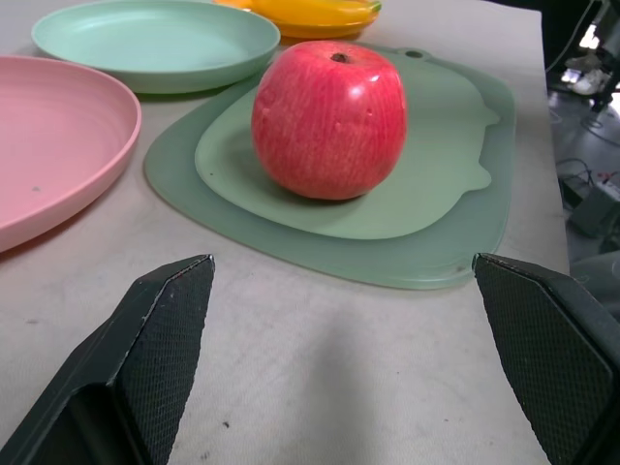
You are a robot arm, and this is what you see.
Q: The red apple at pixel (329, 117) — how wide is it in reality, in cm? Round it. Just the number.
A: 7
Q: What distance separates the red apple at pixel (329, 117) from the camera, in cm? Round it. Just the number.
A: 16
